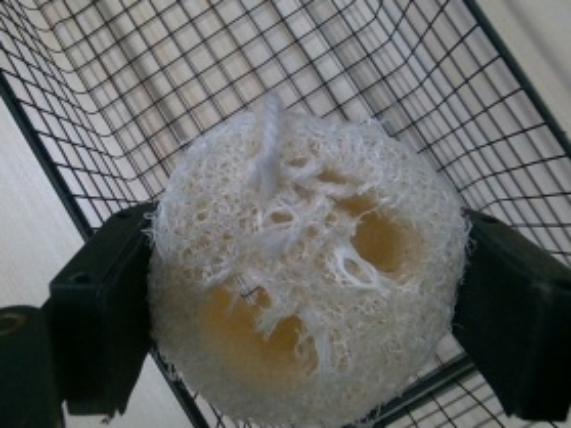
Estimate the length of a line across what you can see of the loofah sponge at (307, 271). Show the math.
Physical size ≈ 5.1 cm
Opposite edges: (153, 231), (452, 309)
Apparent size = √((452 − 153)² + (309 − 231)²) = 309 px
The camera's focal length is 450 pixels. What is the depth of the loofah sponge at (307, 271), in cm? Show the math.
Depth = focal length × physical size / apparent size = 450 × 5.1 / 309 = 7.4 cm
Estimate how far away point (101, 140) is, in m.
0.23
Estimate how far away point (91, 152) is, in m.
0.23
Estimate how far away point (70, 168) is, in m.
0.21
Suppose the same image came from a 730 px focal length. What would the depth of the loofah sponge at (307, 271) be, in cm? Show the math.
Depth = focal length × physical size / apparent size = 730 × 5.1 / 309 = 12.0 cm
